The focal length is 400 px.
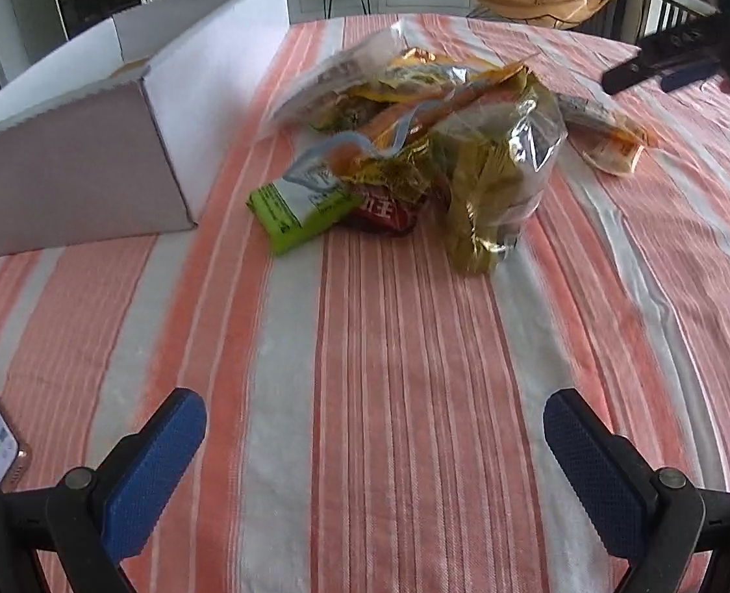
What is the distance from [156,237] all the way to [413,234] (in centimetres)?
16.7

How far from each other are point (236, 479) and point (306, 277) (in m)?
0.109

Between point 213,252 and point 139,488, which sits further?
point 213,252

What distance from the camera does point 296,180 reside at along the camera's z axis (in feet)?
0.724

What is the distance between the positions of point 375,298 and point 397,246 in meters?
0.039

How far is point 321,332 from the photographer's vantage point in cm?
18.9

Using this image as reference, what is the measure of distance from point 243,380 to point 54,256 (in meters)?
0.204

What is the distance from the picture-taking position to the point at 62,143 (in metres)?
0.177

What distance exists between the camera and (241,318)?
0.643 ft

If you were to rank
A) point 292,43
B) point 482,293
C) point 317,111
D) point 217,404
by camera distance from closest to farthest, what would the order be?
1. point 217,404
2. point 482,293
3. point 317,111
4. point 292,43

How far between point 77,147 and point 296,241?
15.0cm

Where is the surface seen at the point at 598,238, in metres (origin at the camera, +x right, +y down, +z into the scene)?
(0.147, -0.035, 0.219)

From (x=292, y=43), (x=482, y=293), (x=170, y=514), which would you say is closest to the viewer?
(x=170, y=514)

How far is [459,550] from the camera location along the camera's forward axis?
125 mm

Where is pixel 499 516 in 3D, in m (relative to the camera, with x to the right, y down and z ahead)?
(0.051, 0.086, 0.132)

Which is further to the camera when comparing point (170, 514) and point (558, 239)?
point (558, 239)

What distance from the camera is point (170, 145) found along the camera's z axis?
0.198 m

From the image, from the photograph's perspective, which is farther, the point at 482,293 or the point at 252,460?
the point at 482,293

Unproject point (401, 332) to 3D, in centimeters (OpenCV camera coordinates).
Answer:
(1.7, 1.7, 18.7)

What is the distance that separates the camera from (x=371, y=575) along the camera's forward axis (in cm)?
12.2

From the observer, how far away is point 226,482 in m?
0.145

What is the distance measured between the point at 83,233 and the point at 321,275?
7.31 inches

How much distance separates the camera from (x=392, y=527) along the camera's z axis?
0.437ft
